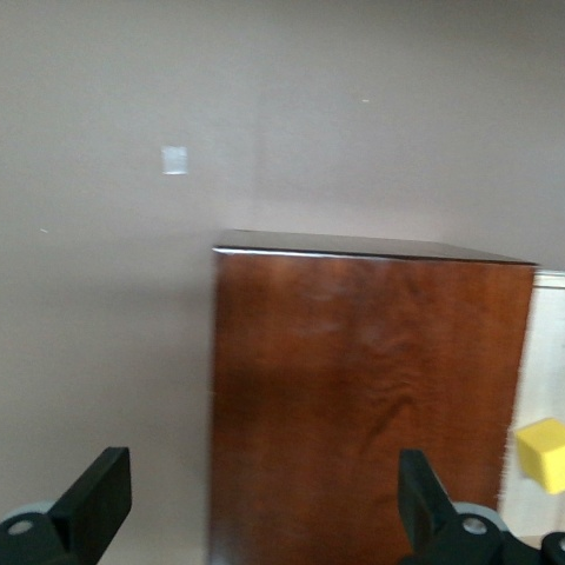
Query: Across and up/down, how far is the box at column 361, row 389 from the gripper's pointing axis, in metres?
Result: Right by 0.064 m, down by 0.036 m.
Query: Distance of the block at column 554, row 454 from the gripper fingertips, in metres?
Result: 0.414 m.
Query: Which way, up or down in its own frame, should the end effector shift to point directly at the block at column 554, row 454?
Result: Down.
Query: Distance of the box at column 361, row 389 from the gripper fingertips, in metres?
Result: 0.210 m.
